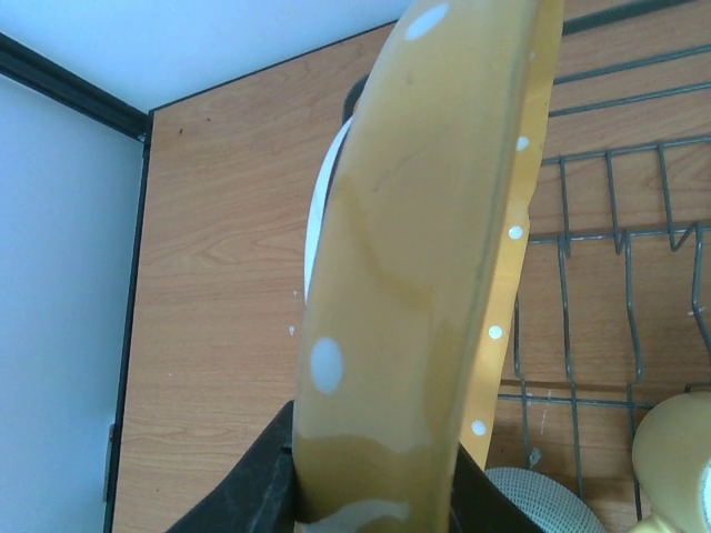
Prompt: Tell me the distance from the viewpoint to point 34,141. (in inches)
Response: 19.5 inches

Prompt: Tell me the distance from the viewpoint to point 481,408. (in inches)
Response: 7.3 inches

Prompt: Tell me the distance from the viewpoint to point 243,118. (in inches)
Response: 18.9 inches

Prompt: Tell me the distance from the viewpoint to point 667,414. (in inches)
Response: 9.0 inches

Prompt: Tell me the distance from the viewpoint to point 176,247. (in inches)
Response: 19.4 inches

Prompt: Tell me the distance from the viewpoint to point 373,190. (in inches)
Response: 2.5 inches

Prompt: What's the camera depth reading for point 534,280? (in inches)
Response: 12.3 inches

